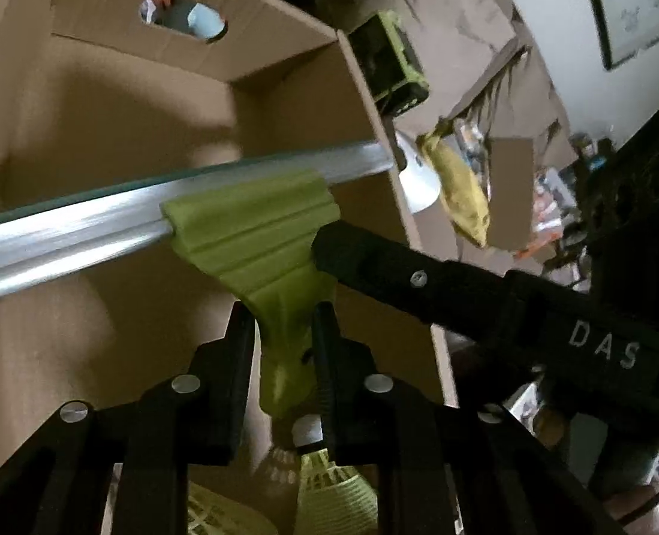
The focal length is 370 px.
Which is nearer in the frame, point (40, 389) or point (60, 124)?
point (40, 389)

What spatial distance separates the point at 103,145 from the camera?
0.179 metres

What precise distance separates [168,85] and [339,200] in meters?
0.149

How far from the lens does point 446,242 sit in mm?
955

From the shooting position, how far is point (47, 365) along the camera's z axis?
0.132m

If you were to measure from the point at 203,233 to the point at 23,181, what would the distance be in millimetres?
125

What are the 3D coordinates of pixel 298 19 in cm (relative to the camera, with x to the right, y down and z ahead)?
(-1.7, -17.1, 21.4)

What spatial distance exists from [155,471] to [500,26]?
120.8cm

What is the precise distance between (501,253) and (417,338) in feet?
3.782

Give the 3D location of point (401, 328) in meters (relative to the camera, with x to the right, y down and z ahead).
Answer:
(0.043, 0.036, 0.217)

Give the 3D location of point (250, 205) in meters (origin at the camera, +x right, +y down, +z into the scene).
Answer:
(-0.027, -0.021, 0.123)

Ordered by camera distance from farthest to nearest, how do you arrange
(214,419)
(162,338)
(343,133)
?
1. (343,133)
2. (162,338)
3. (214,419)

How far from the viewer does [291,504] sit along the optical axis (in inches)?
8.01

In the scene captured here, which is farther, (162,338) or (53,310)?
(162,338)

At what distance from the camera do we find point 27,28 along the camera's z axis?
4.22 inches

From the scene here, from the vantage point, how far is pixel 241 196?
12.2 centimetres

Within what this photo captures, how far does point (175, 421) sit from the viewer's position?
6.5 cm

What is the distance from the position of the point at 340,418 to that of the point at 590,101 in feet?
8.415

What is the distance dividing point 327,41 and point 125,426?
10.73 inches

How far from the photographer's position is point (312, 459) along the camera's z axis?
0.203 metres

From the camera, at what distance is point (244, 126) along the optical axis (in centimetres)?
26.7

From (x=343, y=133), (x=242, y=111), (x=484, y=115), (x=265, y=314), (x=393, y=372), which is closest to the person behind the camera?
(x=265, y=314)

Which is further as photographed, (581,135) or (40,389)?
(581,135)
